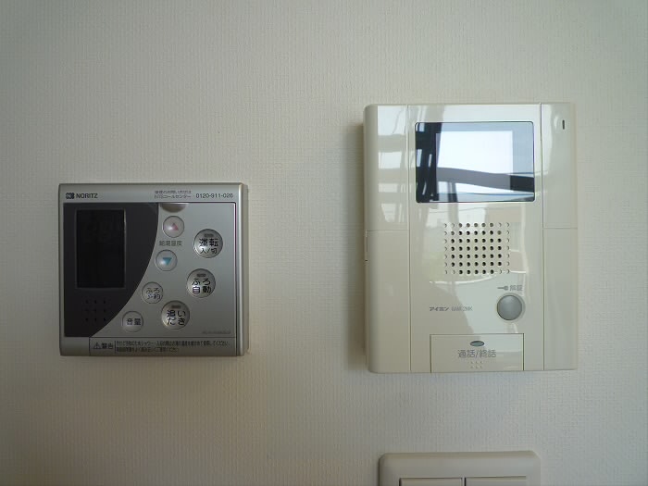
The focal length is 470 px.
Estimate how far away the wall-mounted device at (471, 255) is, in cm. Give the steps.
Edges: (469, 104), (469, 371)
Real size ≈ 18.8 cm
Size in the image = 371 - 104 = 267 px
Distance = focal length · real size / size in the image = 470 · 18.8 / 267 = 33.1 cm
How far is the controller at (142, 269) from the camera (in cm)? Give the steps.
Edges: (58, 268), (248, 268)
Real size ≈ 13.6 cm
Size in the image = 248 - 58 = 190 px
Distance = focal length · real size / size in the image = 470 · 13.6 / 190 = 33.6 cm
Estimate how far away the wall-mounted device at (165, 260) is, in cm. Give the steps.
Edges: (58, 269), (247, 269)
Real size ≈ 13.5 cm
Size in the image = 247 - 58 = 189 px
Distance = focal length · real size / size in the image = 470 · 13.5 / 189 = 33.6 cm
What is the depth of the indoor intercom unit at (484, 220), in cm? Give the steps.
Edges: (470, 104), (470, 373)
Real size ≈ 18.9 cm
Size in the image = 373 - 104 = 269 px
Distance = focal length · real size / size in the image = 470 · 18.9 / 269 = 33.0 cm
